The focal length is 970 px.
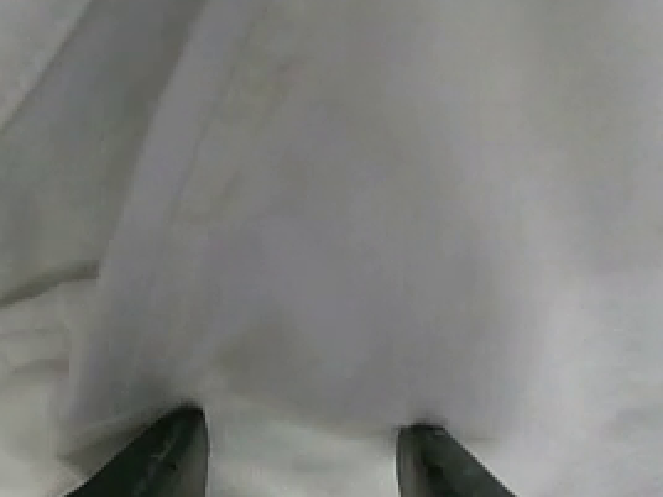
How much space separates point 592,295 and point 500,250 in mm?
17

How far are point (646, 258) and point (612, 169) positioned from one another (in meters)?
0.016

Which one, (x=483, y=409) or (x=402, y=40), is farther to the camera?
(x=483, y=409)

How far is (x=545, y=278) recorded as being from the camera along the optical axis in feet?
0.460

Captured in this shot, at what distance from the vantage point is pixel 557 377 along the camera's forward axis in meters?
0.148

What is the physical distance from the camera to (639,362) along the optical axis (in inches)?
5.86

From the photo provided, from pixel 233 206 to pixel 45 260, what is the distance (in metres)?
0.026

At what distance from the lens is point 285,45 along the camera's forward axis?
0.397 ft

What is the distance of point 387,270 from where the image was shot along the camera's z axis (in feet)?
0.443

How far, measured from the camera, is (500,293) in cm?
14.0

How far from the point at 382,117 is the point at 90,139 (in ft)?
0.123

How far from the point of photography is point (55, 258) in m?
0.129

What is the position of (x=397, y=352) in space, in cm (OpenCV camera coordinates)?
(1.0, 1.5, 14.1)

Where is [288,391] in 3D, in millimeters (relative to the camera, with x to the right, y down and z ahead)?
(-6, 21, 141)

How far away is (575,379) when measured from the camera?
0.489 ft

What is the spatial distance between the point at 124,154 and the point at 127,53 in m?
0.013

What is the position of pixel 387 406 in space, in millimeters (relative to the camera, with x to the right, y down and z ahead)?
(8, 24, 145)

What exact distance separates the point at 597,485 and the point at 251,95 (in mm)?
88

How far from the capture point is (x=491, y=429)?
0.151m

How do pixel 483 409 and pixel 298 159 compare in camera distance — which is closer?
pixel 298 159
